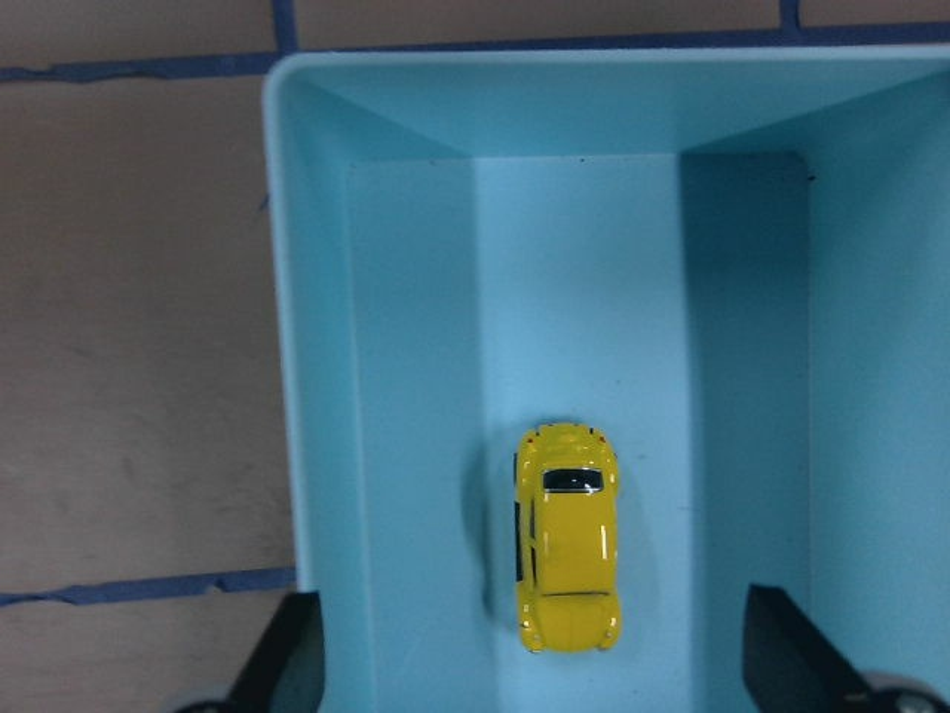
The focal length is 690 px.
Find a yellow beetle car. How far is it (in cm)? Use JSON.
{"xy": [566, 461], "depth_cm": 28.9}
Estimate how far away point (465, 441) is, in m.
0.323
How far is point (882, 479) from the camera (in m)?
0.288
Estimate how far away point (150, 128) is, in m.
0.311
